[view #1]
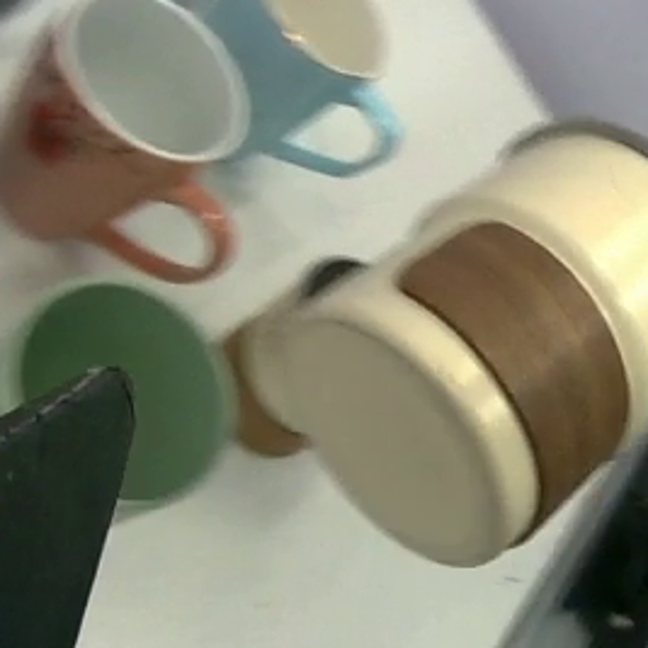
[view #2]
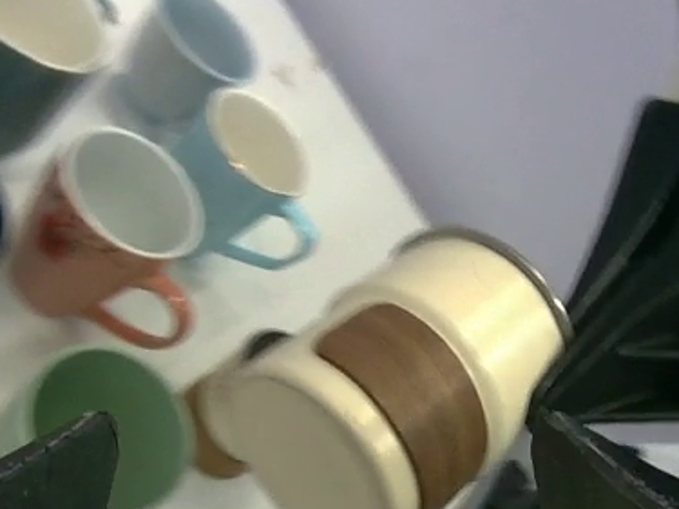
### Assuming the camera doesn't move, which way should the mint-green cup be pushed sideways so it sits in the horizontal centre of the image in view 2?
right

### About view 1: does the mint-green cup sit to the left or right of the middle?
left

